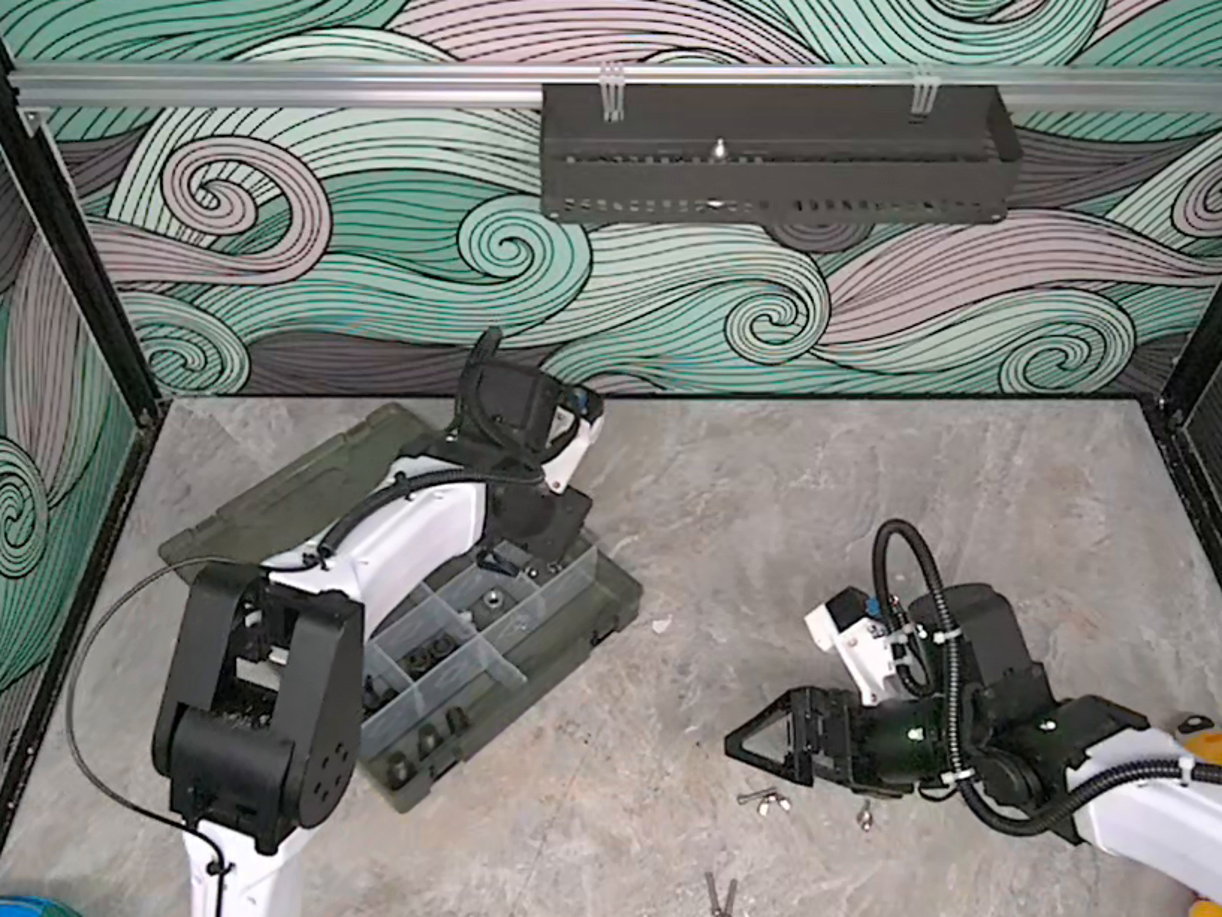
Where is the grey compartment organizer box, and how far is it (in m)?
(492, 635), 0.978 m
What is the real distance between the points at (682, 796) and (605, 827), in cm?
7.2
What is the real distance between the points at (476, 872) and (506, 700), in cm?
15.6
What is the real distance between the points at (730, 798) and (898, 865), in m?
0.15
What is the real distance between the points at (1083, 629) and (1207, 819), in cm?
52.8
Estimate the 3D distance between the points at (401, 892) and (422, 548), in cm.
36.0
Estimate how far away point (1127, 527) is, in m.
1.13
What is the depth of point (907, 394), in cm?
126.5
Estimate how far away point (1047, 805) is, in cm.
63.6
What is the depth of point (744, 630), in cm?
104.4
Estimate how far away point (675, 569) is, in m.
1.09
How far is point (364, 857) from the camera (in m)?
0.90
